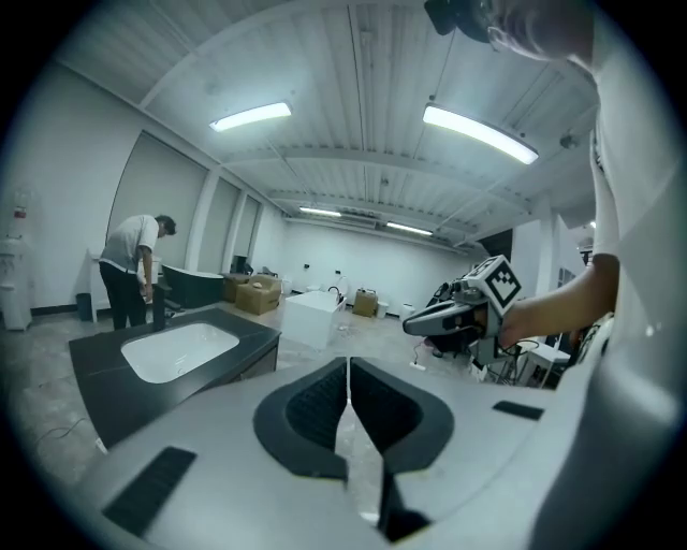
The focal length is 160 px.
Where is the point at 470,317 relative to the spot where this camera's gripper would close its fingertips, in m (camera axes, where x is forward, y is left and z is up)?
(0.094, -0.175, -0.009)

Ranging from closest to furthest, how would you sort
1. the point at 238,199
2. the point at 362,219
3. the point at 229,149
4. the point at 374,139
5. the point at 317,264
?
the point at 374,139 < the point at 229,149 < the point at 238,199 < the point at 362,219 < the point at 317,264

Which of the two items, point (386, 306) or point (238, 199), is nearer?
point (238, 199)

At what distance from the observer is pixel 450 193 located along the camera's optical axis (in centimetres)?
250.2

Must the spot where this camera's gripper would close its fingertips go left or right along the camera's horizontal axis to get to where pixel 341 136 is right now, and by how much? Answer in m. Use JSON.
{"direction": "left", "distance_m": 0.088}

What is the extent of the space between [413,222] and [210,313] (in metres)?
4.65

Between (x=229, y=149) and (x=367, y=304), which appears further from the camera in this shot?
(x=367, y=304)

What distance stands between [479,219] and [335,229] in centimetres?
411.7

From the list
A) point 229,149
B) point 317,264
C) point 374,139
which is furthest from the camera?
point 317,264

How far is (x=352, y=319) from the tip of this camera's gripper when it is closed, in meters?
4.08

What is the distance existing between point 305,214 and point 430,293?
16.230 ft

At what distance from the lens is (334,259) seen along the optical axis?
530.0 cm

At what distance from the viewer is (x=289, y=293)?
16.932 ft

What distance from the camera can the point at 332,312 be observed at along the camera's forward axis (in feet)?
7.12

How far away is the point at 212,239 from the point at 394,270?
16.541 ft

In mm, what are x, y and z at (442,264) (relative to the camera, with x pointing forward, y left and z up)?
(4906, -3146, 359)

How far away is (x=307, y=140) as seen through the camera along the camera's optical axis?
1976 millimetres

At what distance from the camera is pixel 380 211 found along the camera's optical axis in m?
3.70

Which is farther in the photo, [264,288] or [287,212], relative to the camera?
[287,212]

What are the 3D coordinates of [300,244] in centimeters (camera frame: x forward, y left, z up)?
(540.2, 164.3, 108.0)

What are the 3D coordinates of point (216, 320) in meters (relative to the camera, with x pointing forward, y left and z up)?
(0.712, 0.704, -0.242)

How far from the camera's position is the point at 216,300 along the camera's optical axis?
2.68m

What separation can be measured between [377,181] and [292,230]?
3.63m

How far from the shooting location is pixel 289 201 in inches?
159.15

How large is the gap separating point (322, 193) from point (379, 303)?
3.49m

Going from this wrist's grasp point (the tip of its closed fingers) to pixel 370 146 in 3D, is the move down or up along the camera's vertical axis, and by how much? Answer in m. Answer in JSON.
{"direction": "up", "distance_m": 1.885}

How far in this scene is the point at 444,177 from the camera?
6.222 ft
